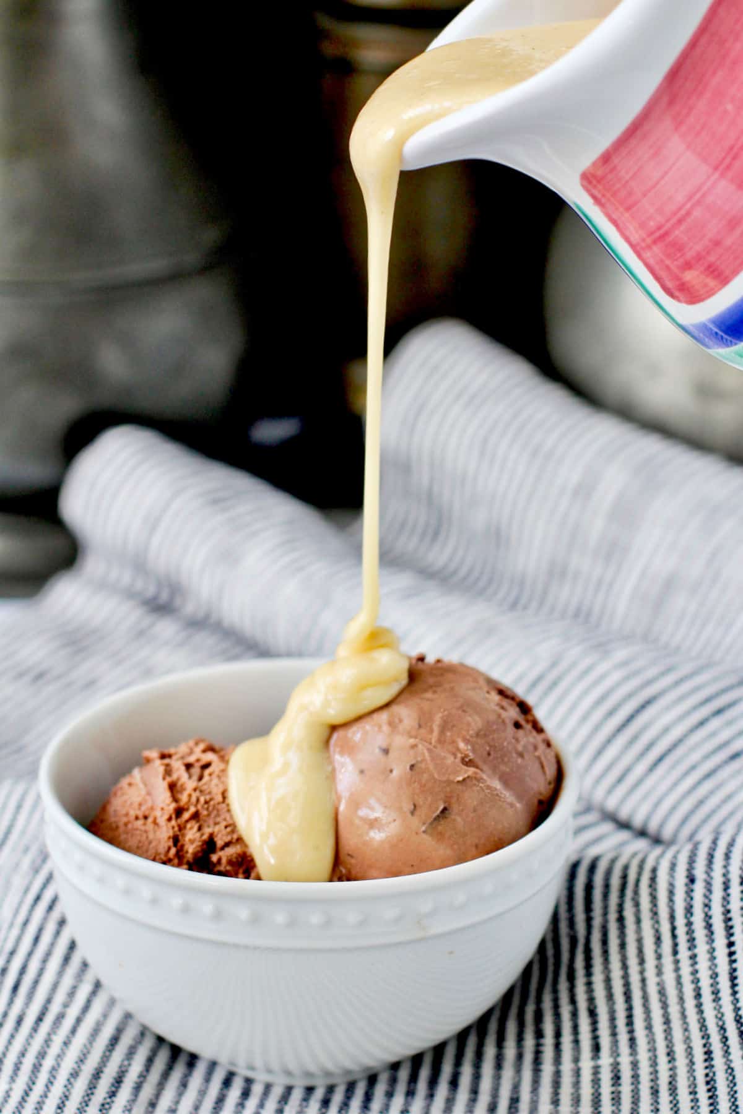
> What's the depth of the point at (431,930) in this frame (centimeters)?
41.4
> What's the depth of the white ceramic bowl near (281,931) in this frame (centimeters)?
40.8
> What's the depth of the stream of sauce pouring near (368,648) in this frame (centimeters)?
46.3
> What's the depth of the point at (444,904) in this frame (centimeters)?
41.5
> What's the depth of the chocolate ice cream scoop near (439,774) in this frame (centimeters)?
43.8
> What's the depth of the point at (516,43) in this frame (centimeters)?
43.0
